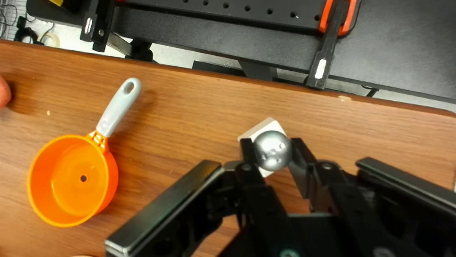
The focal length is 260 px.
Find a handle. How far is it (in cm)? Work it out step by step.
Location: (122, 100)
Opposite edges: (100, 133), (137, 78)
Span in pixels = sqrt((137 - 100)^2 + (133 - 78)^2) = 66 px
Real span: about 6.5 cm
Depth = focal length * real span / span in pixels = 260 * 6.5 / 66 = 25.6 cm
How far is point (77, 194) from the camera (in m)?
0.283
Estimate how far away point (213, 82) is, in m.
0.262
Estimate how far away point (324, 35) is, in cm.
25.4
